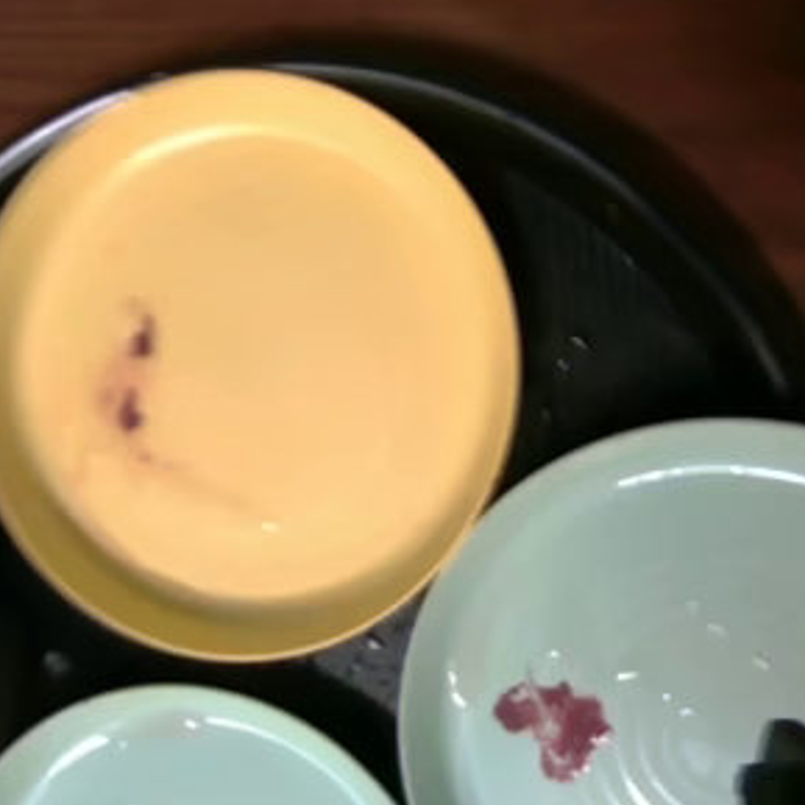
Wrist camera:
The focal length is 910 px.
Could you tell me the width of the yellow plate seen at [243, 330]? 18.9 centimeters
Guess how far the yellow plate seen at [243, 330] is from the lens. 30.6 centimeters
